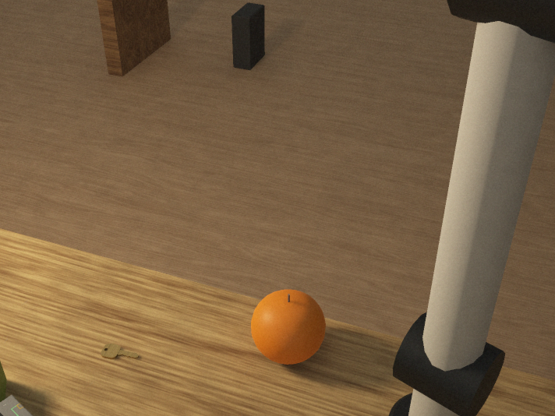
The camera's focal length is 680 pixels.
How far is the key at (116, 352) from where the picture was taken? Use a full sentence.

From where the picture was taken, the key at (116, 352) is about 0.76 m away.

Tell me the distance between the camera and the spot at pixel (319, 197). Use a full sentence.

The spot at pixel (319, 197) has a depth from the camera of 2.12 m.

how about the spot at pixel (169, 276), is it farther than 0.43 m from the camera
Return a boolean.

true

What's the camera depth reading for the spot at pixel (534, 256)? Use a full sentence.

The spot at pixel (534, 256) lies at roughly 1.90 m from the camera.

What's the distance from my viewpoint to the spot at pixel (233, 375)? Use a full sentence.

The distance between the camera and the spot at pixel (233, 375) comes out to 0.74 m.

Which is the more distant of the spot at pixel (20, 114) and the spot at pixel (322, 331)? Use a full sentence.

Measured from the camera, the farther of the spot at pixel (20, 114) and the spot at pixel (322, 331) is the spot at pixel (20, 114).

i need the depth for the spot at pixel (521, 354)
Use a full sentence.

In camera coordinates, the spot at pixel (521, 354) has a depth of 1.61 m.

